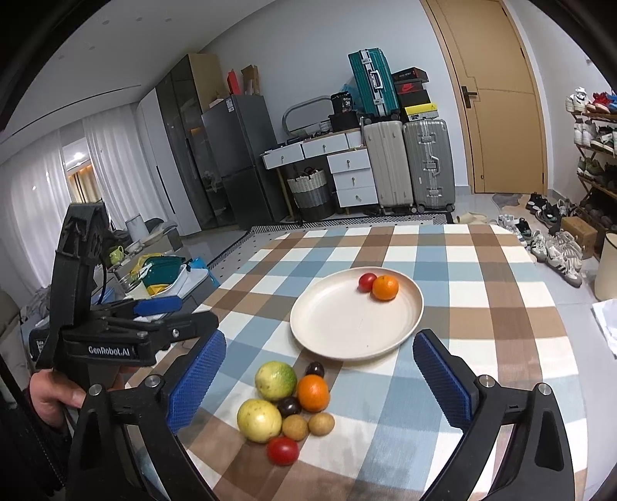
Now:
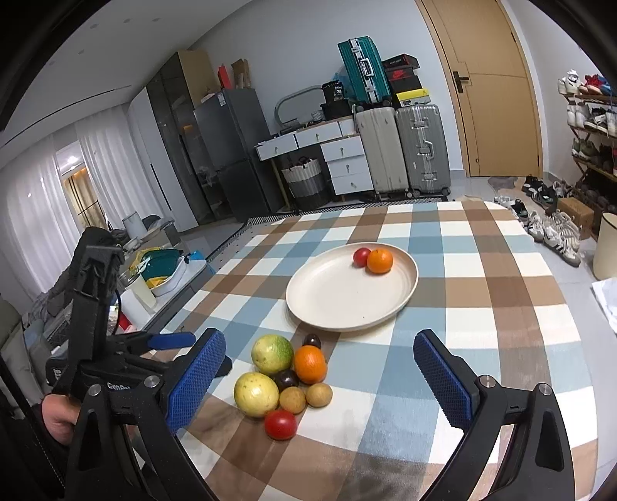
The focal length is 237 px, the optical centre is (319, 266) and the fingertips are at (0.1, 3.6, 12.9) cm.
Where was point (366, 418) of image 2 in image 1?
[367, 446]
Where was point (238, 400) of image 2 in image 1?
[242, 425]
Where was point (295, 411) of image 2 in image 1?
[298, 438]
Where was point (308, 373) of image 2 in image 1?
[311, 402]
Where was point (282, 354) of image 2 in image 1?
[286, 382]
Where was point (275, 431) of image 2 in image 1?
[277, 457]
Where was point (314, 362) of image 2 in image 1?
[317, 393]
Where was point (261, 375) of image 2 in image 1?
[264, 403]
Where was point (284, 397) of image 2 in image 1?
[287, 425]
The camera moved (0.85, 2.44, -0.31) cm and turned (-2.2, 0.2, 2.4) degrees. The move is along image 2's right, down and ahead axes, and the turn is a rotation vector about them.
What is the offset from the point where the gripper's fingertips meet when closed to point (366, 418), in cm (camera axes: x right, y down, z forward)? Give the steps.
Match in image 1: (367, 446)
Lens distortion: too large to triangulate
Estimated depth ≈ 19.3 cm
Right of the camera ≈ 4.6 cm
Down from the camera ≈ 14.7 cm
From the fingertips = (right, down, depth) - fingertips = (4.6, 14.7, 19.3) - (0.1, 3.6, 12.9) = (4.5, 11.1, 6.4) cm
Between the fingers? no
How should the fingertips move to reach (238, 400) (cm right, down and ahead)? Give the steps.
Match in image 1: (242, 425)
Lens distortion: too large to triangulate
Estimated depth ≈ 20.3 cm
Right of the camera ≈ -8.2 cm
Down from the camera ≈ 13.6 cm
From the fingertips = (right, down, depth) - fingertips = (-8.2, 13.6, 20.3) - (0.1, 3.6, 12.9) = (-8.3, 10.0, 7.4) cm
Between the fingers? no
